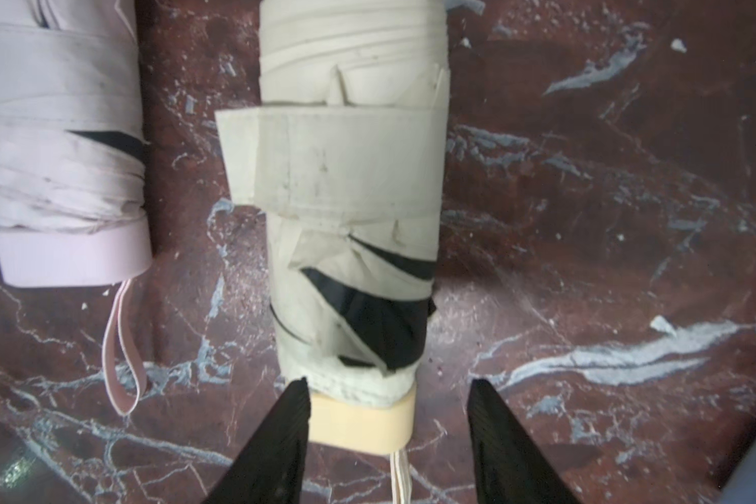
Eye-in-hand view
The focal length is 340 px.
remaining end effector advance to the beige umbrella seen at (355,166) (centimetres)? 2.9
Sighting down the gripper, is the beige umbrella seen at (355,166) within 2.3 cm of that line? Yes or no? No.
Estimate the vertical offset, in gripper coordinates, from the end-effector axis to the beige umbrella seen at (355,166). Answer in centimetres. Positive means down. -5.3
